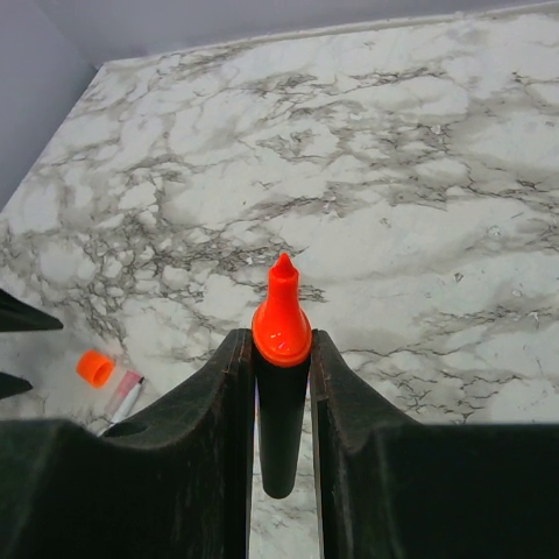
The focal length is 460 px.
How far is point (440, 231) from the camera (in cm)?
35.9
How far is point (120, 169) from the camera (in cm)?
58.2
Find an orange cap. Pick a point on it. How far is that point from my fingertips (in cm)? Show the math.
Where the fingertips would meet: pixel (282, 342), depth ≈ 14.9 cm
Orange cap: pixel (282, 334), depth ≈ 12.2 cm
Forward = object depth - fingertip depth = 12.2 - 14.9 = -2.7 cm
Right of the fingertips ≈ 0.1 cm
Down from the fingertips ≈ -0.6 cm
Total distance = sqrt(forward^2 + right^2 + down^2) = sqrt((-2.7)^2 + 0.1^2 + (-0.6)^2) = 2.8 cm
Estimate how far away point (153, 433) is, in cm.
7.0
